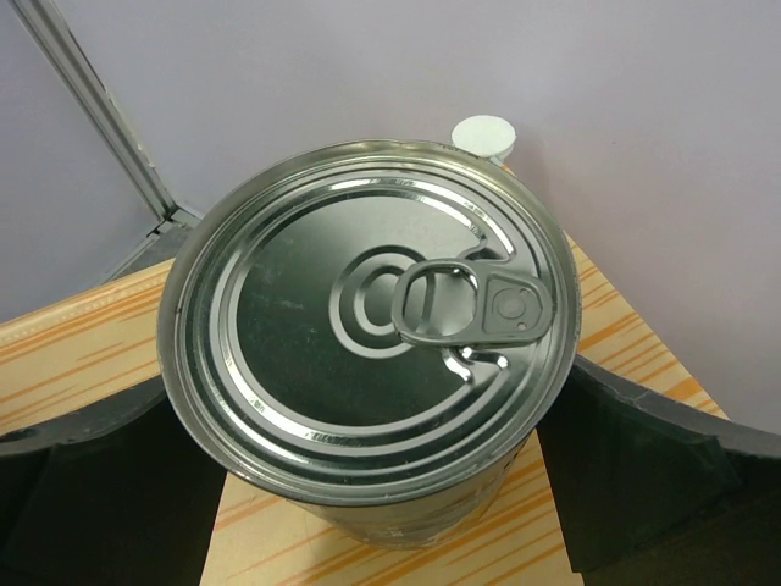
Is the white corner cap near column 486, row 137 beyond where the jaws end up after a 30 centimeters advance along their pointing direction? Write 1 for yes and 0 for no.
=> 0
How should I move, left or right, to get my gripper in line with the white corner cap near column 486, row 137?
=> Right.
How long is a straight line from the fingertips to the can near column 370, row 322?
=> The fingertips are 58 millimeters from the can near column 370, row 322.
